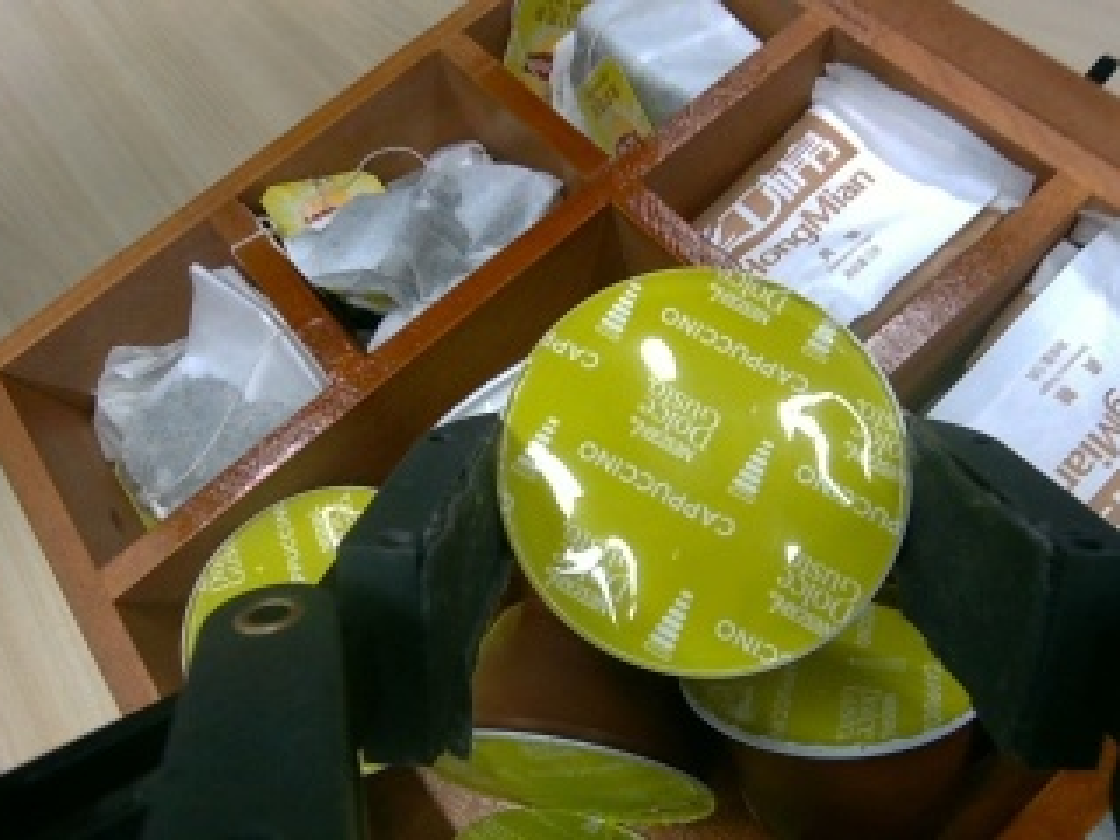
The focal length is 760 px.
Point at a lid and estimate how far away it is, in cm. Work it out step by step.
Pixel: (708, 488)
Endpoints: (502, 472), (904, 472)
Size in the image = 904 - 502 = 402 px
Physical size: about 4.4 cm
Depth = focal length * physical size / size in the image = 760 * 4.4 / 402 = 8.3 cm
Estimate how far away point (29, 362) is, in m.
0.160
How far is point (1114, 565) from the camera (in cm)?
6.4
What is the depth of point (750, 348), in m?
0.086
